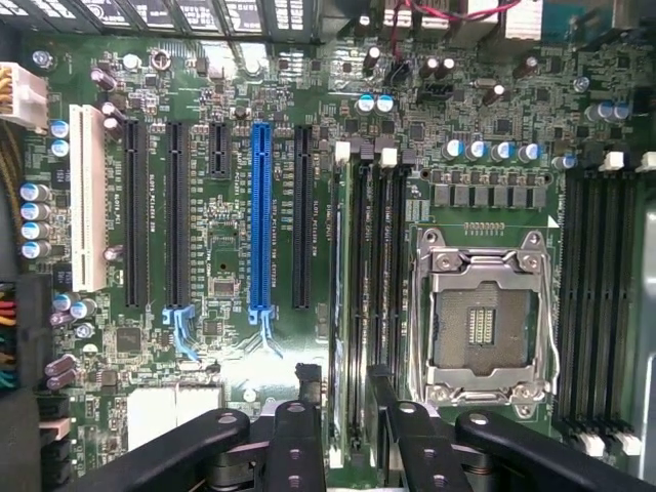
The distance from the camera to point (447, 269) is 8.2 in.
Along the camera's viewing axis, point (47, 445) is 7.8 in out.
From the viewpoint of this photo, point (355, 304) is 8.3 in away.
